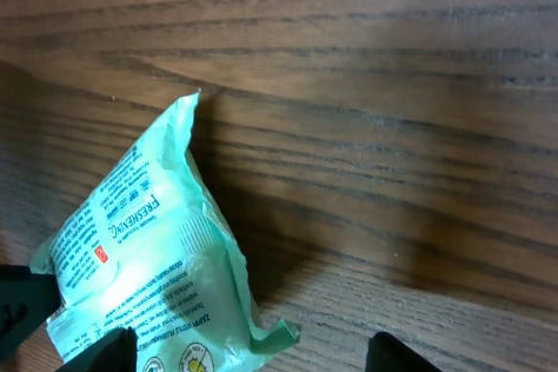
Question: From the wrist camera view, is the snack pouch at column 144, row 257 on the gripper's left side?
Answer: yep

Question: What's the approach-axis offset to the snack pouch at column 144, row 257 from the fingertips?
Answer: 3 centimeters

